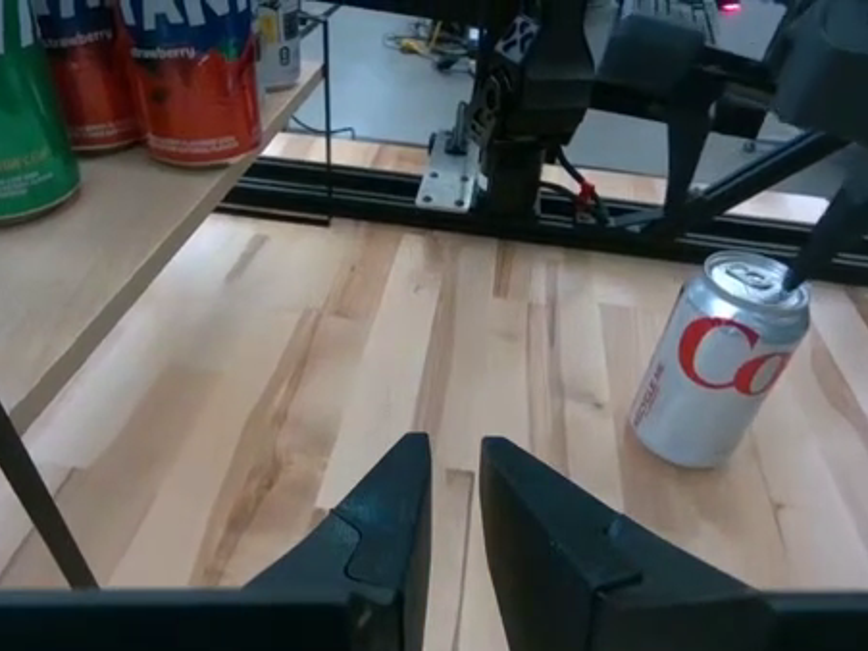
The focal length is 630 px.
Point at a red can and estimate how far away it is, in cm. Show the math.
Location: (191, 35)
Endpoints: (137, 84), (256, 78)
Apparent size = √((256 − 137)² + (84 − 78)²) = 119 px
Real size ≈ 5.9 cm
Depth = focal length × real size / apparent size = 630 × 5.9 / 119 = 31.2 cm
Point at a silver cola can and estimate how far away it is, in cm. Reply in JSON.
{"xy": [738, 324], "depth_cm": 31.6}
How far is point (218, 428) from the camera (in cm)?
39.0
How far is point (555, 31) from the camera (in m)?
0.450
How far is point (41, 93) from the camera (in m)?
0.267
